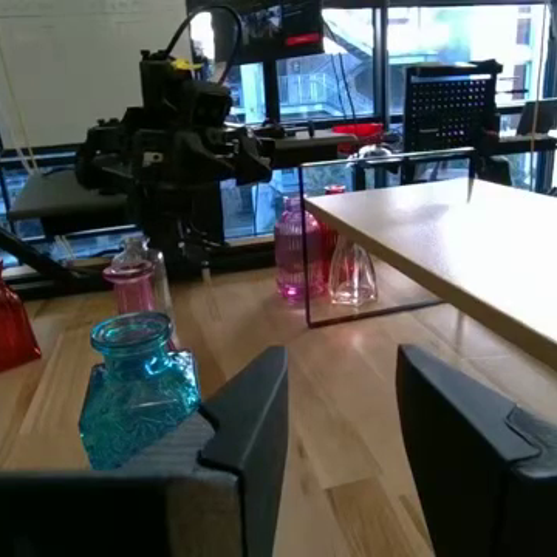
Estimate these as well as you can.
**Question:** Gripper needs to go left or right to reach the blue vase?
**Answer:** Left.

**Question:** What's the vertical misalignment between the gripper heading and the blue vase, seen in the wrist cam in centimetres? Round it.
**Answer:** 10 cm down.

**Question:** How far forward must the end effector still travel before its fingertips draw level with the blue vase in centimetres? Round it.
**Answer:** 14 cm.

